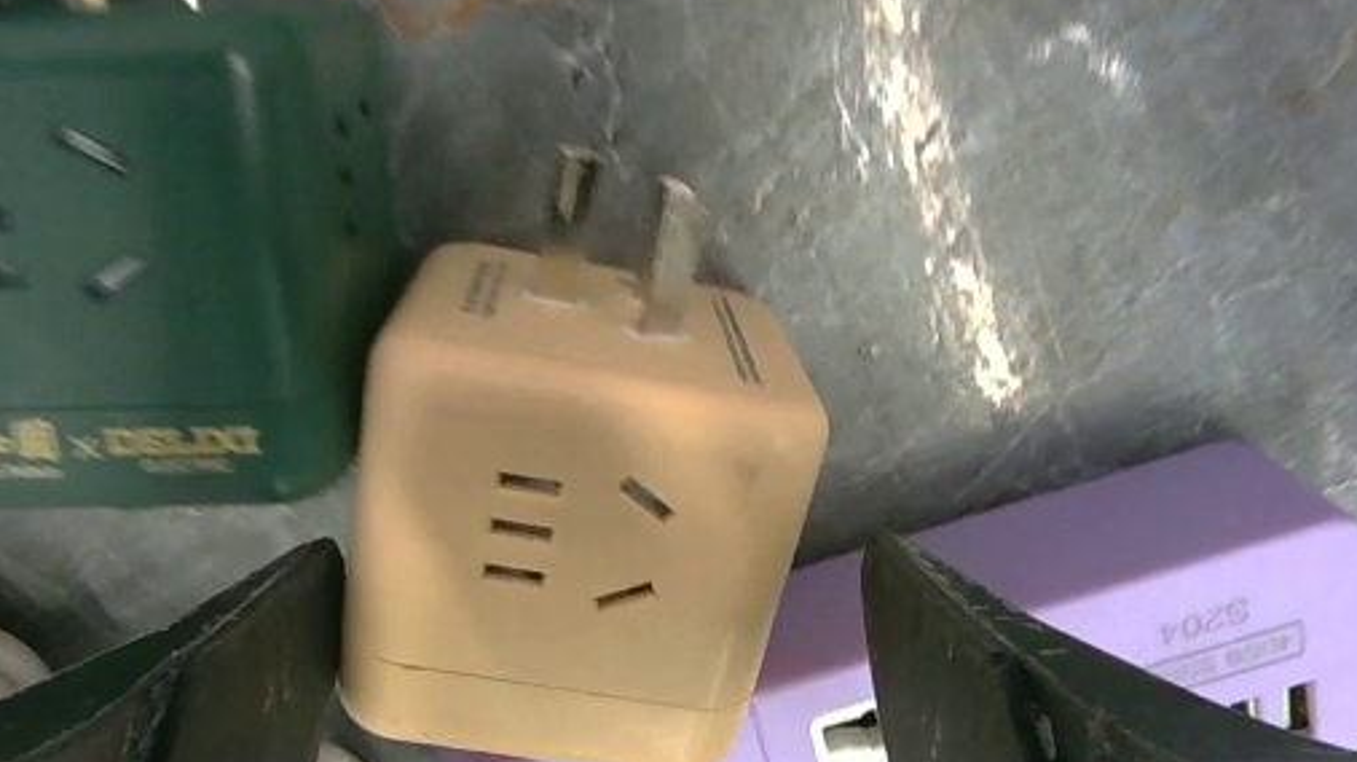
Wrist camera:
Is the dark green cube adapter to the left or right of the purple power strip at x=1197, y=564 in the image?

left

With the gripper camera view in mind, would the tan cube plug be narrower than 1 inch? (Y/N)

N.

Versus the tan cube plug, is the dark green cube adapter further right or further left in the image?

left

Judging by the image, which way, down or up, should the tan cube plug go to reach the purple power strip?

down

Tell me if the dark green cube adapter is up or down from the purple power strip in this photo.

up

